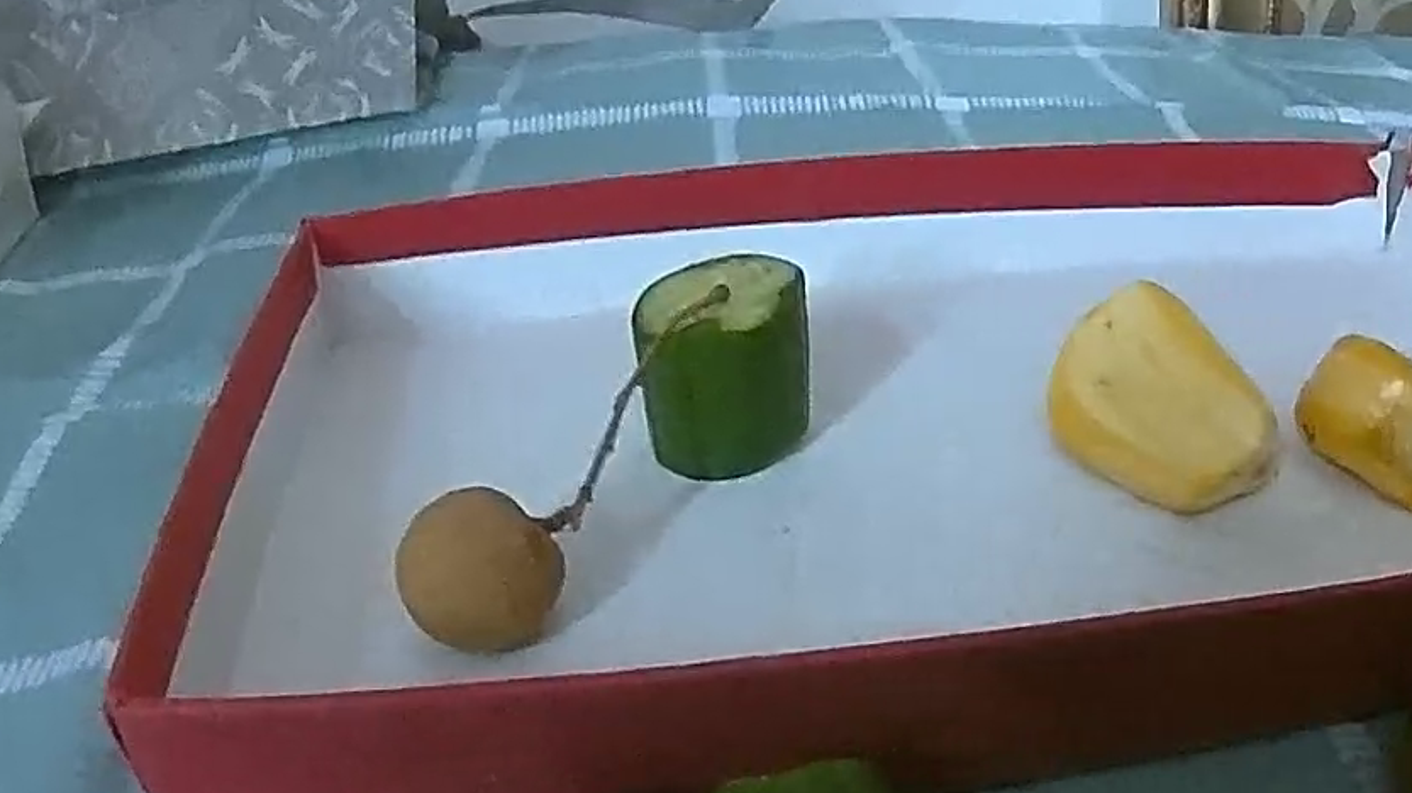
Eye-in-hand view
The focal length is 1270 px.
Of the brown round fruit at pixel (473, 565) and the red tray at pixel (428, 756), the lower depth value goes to the red tray.
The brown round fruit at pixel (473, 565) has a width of 27 mm.
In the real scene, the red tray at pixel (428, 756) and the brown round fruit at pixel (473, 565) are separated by 45 mm, point to point.
